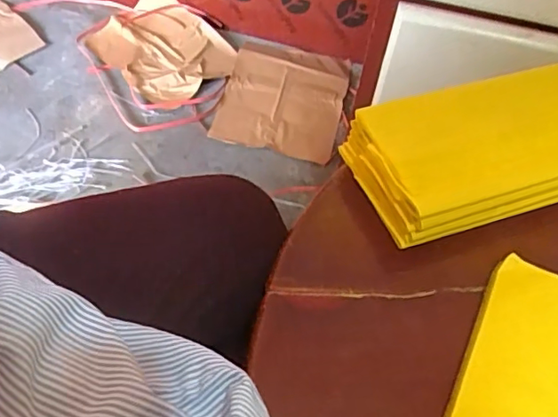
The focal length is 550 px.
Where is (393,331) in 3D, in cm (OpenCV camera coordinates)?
(8.6, 9.4, 42.3)

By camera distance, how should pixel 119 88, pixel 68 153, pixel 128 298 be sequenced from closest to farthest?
pixel 128 298, pixel 68 153, pixel 119 88

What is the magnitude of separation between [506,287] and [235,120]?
0.920m

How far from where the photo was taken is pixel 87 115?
124.6 cm

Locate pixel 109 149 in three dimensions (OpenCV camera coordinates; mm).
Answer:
(-367, -128, 1180)

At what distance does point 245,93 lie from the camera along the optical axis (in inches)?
51.91

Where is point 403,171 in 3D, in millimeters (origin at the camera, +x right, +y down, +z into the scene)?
(100, -29, 458)

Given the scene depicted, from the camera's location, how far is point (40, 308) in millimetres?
283

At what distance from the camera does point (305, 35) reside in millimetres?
1418

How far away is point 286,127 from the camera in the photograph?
1.292m

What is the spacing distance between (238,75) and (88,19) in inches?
17.67

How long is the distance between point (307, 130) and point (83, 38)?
612 millimetres

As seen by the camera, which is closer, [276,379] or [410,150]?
[276,379]

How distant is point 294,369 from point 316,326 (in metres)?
0.037

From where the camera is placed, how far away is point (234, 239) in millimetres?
450

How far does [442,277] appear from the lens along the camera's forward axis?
0.455 metres

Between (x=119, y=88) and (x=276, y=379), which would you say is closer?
(x=276, y=379)

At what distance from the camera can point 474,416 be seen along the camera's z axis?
1.246ft

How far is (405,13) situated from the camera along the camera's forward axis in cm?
70.4

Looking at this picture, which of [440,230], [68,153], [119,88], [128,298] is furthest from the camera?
[119,88]

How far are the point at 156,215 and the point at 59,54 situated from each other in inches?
43.92

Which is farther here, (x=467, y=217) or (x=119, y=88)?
(x=119, y=88)

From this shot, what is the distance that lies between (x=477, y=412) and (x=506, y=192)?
0.586 feet
